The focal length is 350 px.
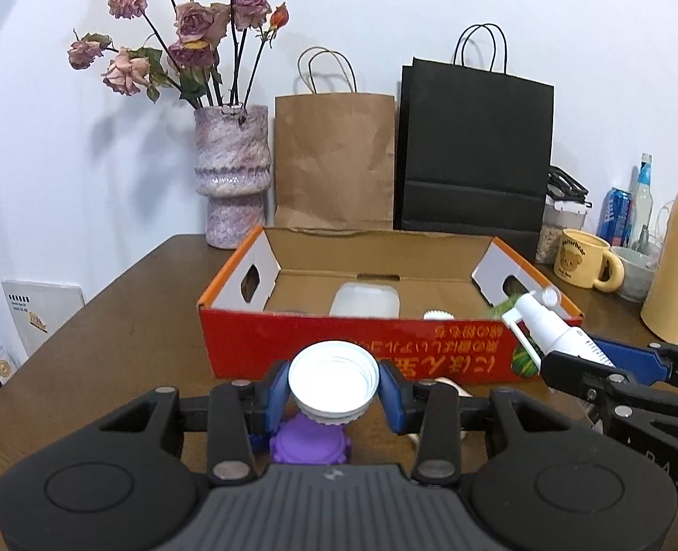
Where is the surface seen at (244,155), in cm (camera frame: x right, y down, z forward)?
(-14.8, -18.8, 51.5)

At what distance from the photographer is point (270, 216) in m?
0.656

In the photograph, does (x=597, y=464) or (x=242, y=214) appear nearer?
(x=597, y=464)

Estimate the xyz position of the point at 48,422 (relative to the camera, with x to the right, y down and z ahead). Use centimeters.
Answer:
(-24.8, 12.4, 20.2)

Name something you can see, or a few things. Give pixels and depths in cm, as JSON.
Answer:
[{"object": "white cap", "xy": [334, 376], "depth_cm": 14.4}, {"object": "tabletop", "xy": [117, 325], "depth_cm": 34.7}, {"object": "purple cap", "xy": [308, 443], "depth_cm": 20.7}, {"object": "red box", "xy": [279, 339], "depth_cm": 26.3}]

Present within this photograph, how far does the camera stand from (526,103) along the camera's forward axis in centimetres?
46.6

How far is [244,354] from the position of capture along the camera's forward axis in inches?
10.69

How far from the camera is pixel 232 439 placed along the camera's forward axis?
7.0 cm

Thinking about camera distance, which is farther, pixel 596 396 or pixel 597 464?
pixel 596 396

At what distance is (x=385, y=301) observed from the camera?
1.122ft

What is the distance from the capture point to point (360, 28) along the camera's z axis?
0.523 metres

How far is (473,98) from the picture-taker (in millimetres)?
476

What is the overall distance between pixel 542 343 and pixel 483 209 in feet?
1.382

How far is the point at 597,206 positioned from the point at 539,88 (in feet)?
1.162

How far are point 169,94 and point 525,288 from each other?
706 mm

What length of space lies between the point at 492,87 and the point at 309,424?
0.542 metres

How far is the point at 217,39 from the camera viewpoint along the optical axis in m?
0.382

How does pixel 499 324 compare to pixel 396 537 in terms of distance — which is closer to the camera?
pixel 396 537
